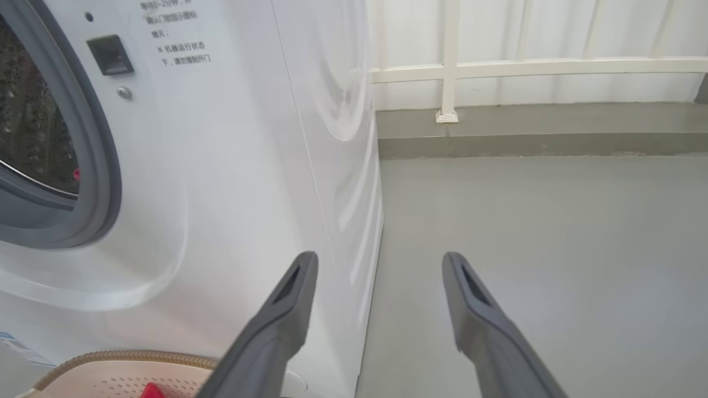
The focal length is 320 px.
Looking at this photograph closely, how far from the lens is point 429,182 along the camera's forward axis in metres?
0.840

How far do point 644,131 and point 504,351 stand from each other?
1077 mm

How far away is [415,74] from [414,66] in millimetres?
26

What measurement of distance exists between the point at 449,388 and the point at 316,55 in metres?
0.451

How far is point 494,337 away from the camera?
6.6 cm

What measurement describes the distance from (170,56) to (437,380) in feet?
1.586

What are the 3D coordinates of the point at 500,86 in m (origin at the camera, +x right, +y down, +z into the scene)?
(0.469, -0.361, 0.993)

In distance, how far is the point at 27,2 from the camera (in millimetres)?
178

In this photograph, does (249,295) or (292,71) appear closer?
(292,71)

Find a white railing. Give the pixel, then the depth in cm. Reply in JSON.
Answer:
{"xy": [537, 65], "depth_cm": 84.9}

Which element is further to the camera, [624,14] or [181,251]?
[624,14]

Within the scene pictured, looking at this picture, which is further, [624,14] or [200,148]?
[624,14]

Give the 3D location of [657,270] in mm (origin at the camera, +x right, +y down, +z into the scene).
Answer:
(547, 128, 523)

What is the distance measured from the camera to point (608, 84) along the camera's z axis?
93.5cm

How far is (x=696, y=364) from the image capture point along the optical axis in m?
0.391

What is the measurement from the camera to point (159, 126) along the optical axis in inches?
8.33

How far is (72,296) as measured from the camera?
361 millimetres

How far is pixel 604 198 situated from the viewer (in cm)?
69.2
